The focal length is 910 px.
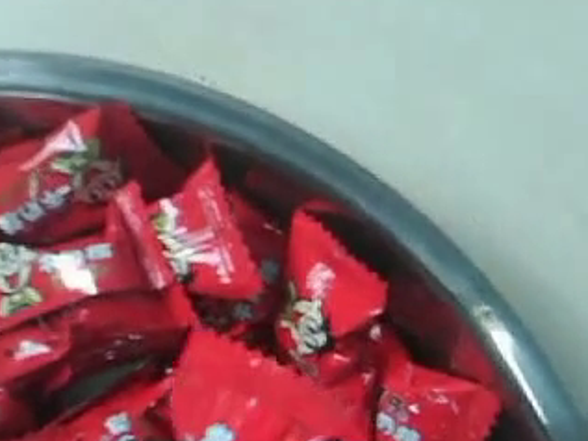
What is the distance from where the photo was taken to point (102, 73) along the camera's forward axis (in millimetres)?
167

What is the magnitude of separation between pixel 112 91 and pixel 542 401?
96mm

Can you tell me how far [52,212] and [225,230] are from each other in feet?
0.11

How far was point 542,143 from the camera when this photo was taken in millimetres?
205

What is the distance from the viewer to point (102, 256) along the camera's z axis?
0.17 meters

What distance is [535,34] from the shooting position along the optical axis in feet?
0.68

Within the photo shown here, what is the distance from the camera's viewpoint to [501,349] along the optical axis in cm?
16.7

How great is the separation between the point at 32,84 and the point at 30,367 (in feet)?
0.18

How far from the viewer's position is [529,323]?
204 mm

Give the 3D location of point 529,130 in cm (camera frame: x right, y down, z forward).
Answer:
(5.1, -2.0, 20.5)

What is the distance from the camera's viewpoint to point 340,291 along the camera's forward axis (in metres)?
0.17

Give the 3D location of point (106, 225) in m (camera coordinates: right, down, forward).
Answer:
(-0.036, 0.001, 0.175)

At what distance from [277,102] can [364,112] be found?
1.9 cm

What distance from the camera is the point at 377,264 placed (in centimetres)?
17.5

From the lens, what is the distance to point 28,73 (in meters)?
0.17

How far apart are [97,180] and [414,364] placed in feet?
0.24

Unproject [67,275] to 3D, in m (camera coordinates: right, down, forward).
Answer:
(-0.042, 0.010, 0.167)

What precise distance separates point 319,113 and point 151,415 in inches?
2.97

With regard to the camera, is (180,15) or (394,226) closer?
(394,226)

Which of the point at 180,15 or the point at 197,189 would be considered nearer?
the point at 197,189

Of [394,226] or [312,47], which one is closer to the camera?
[394,226]
